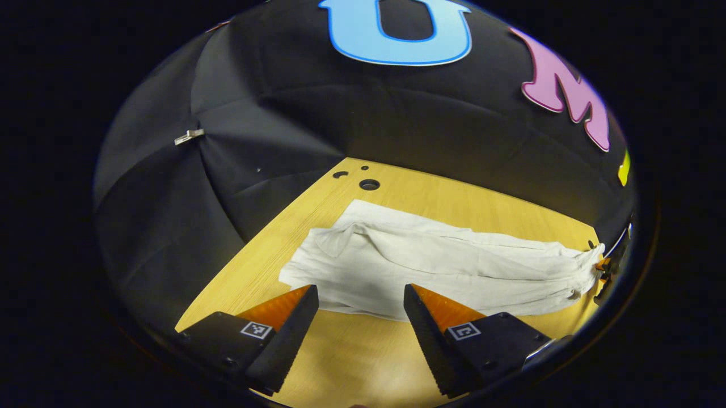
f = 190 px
(1) depth of point (412, 219)
1) 14.4 inches 2) 7.6 inches
Solution: 1) 14.4 inches
(2) How far into the scene is point (387, 130), counting from the camera?
1) 62.8 inches 2) 32.1 inches 3) 16.4 inches
Solution: 3) 16.4 inches
(3) Point (379, 118) — depth?
1) 15.4 inches 2) 7.2 inches
Solution: 1) 15.4 inches
